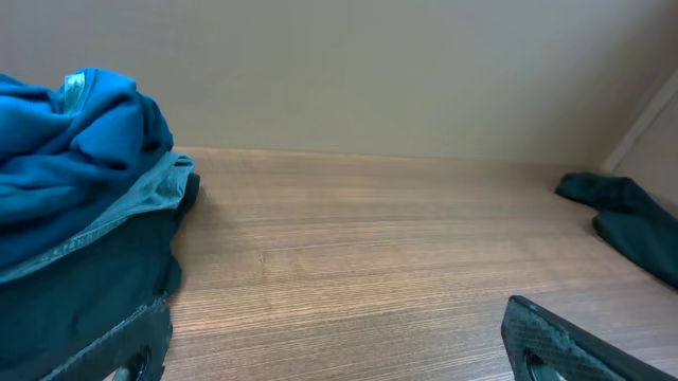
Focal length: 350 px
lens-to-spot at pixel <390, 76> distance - 62.0 cm
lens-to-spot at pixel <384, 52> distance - 59.2 cm
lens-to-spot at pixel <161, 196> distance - 36.1 cm
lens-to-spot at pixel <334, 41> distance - 55.8 cm
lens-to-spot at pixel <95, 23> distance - 45.8 cm
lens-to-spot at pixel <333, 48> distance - 56.4 cm
